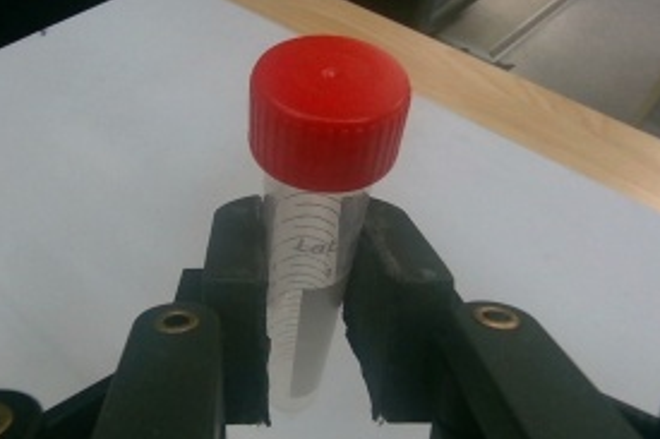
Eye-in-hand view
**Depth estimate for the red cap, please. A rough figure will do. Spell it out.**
Two inches.

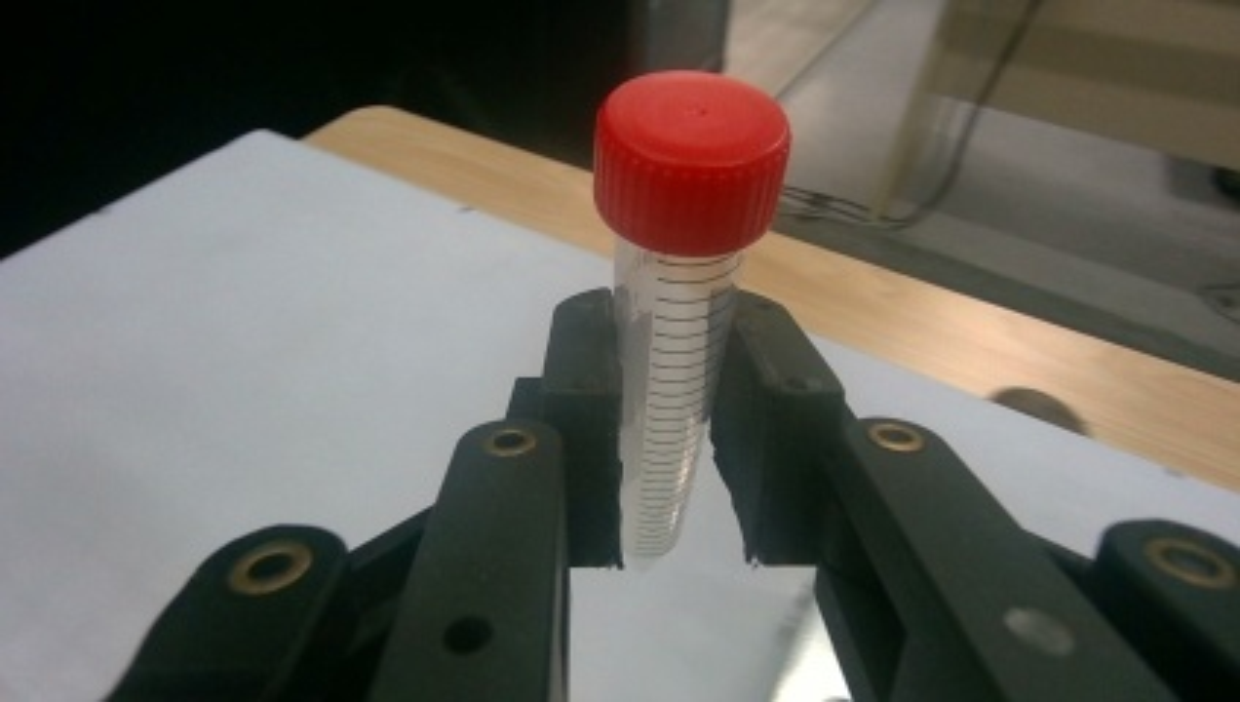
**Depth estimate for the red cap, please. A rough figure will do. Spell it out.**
Two inches.

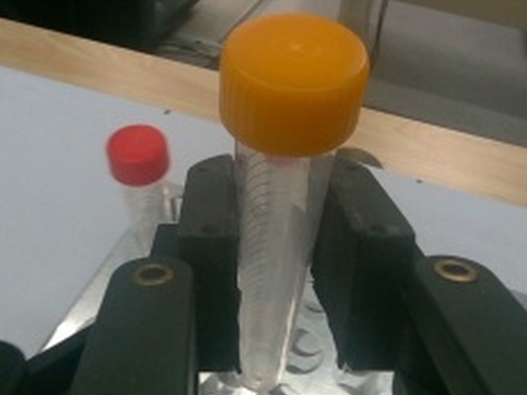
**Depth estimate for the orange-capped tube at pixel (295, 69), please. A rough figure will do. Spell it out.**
Two inches.

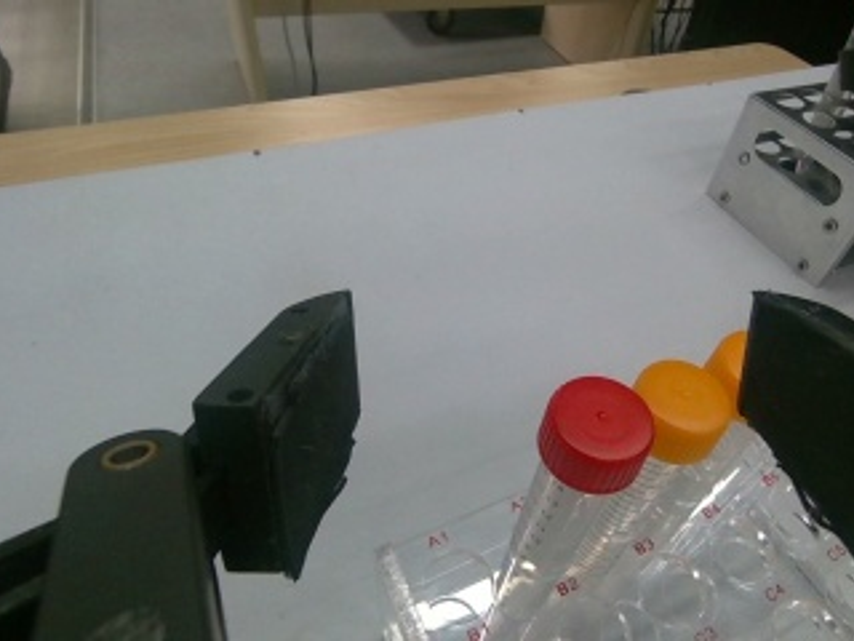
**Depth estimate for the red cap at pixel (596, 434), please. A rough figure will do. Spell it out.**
Four inches.

